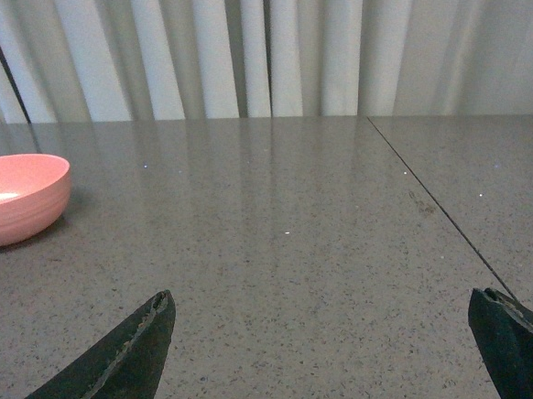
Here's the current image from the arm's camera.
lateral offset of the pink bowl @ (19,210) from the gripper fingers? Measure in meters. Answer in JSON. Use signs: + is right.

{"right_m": -0.233}

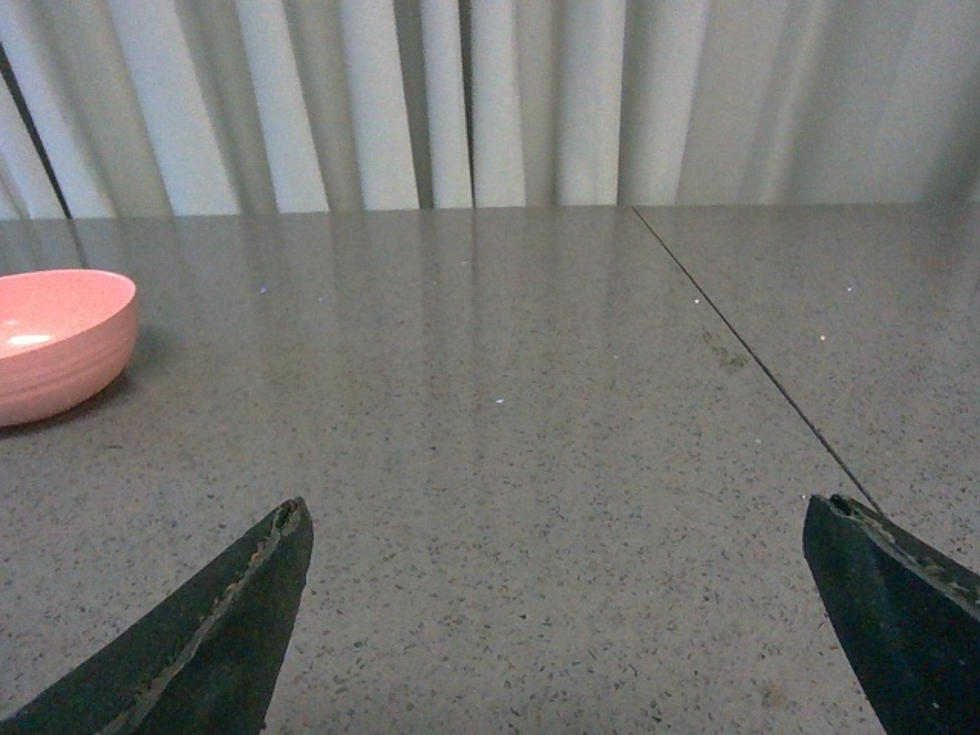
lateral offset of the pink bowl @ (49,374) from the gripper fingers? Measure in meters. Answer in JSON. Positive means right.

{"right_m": -0.236}

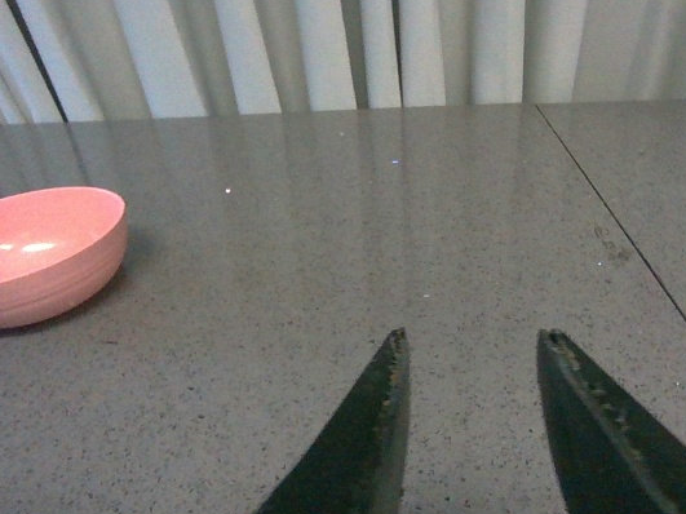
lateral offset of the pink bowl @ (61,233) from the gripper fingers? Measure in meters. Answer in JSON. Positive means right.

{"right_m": -0.293}

